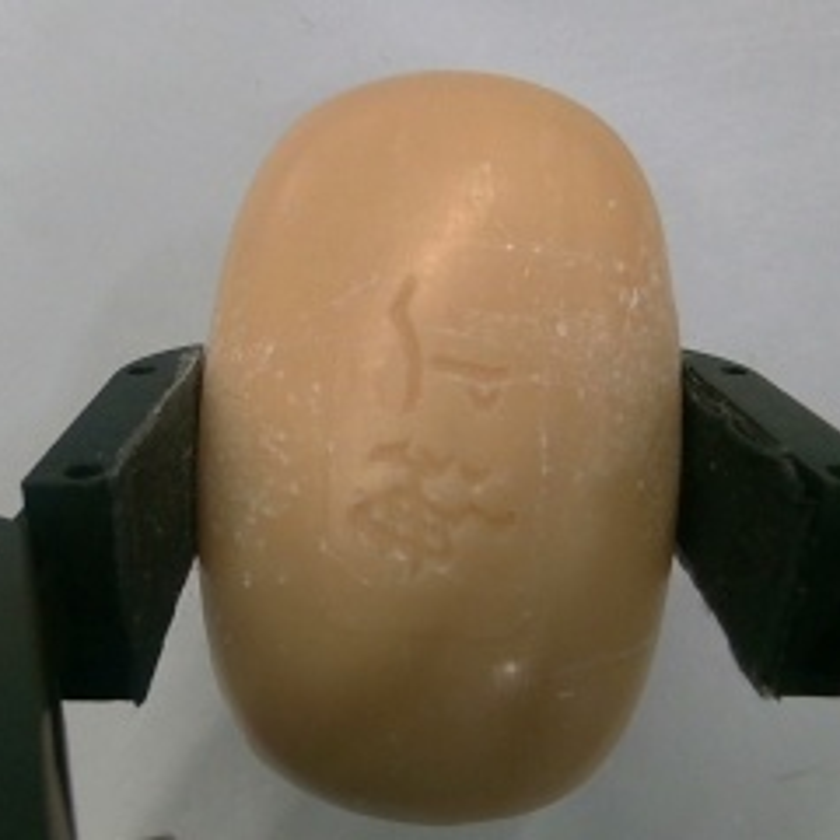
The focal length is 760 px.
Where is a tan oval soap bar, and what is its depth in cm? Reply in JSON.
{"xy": [439, 397], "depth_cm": 7.9}
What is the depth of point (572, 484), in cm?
8.1
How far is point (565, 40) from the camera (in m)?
0.148
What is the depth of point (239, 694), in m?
0.089
